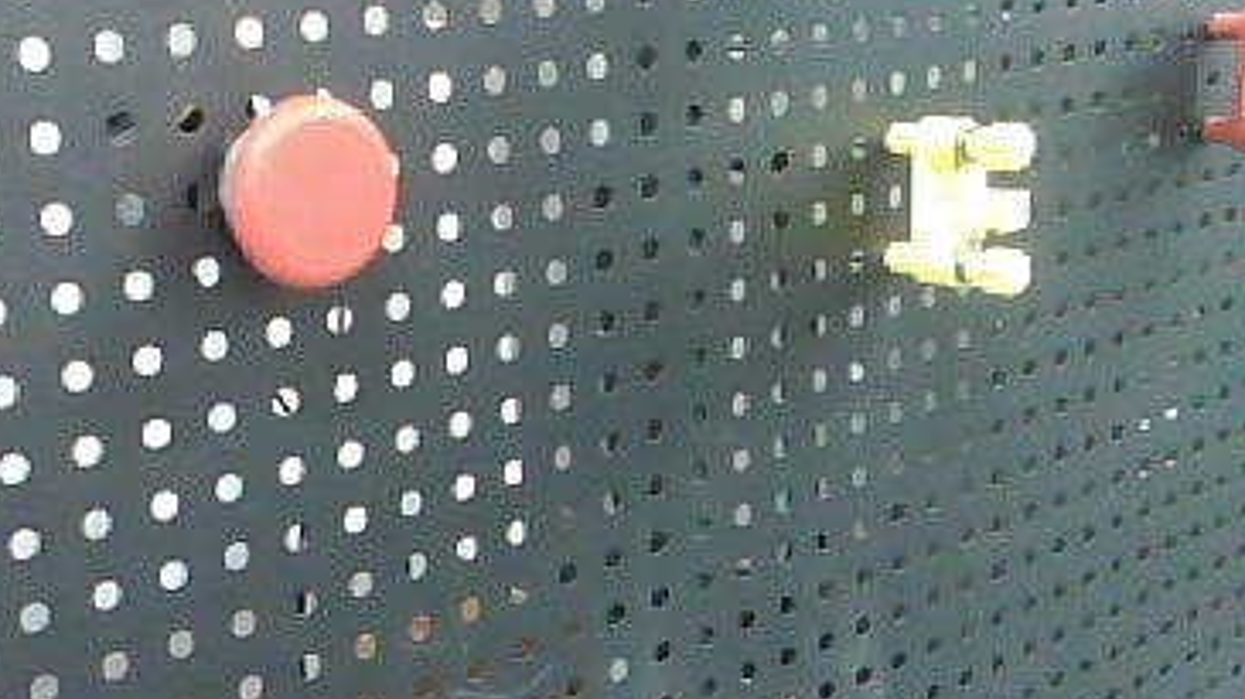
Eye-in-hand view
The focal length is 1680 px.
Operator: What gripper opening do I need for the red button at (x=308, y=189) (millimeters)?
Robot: 38 millimeters
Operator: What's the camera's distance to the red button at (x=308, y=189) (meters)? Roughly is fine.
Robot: 0.33 meters
